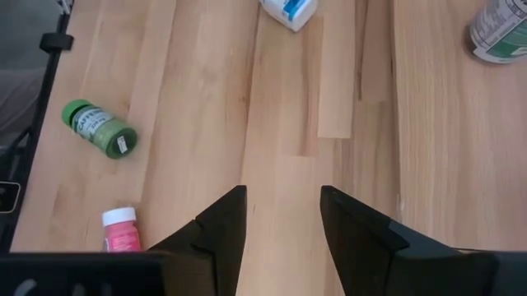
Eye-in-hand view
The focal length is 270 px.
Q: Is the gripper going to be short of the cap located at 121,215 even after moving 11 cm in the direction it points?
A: Yep.
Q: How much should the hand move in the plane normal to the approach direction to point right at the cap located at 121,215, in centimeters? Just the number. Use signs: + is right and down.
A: -18.5, 13.7
